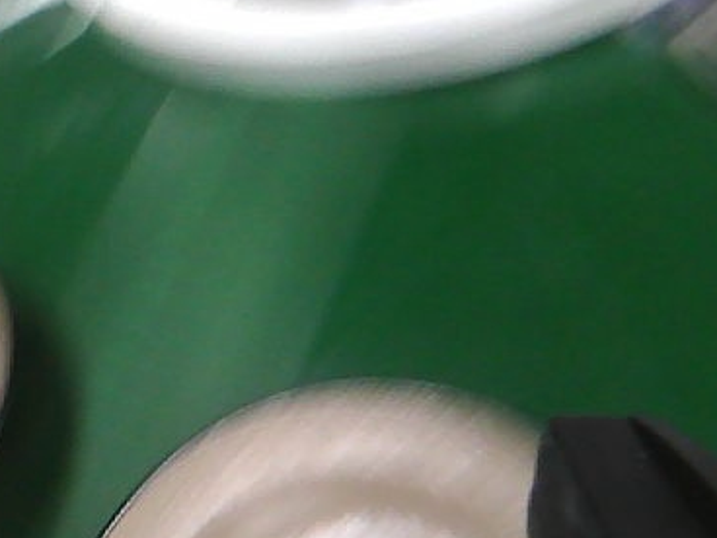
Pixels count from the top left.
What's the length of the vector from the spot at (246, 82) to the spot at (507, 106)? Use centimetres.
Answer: 15.7
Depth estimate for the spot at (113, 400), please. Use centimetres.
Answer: 45.4
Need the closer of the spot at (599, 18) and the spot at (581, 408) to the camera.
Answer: spot at (581, 408)
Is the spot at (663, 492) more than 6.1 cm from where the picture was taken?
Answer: Yes.
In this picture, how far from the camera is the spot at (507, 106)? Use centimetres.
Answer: 49.4
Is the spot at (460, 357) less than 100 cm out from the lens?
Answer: Yes.
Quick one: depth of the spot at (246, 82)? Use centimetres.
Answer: 55.9
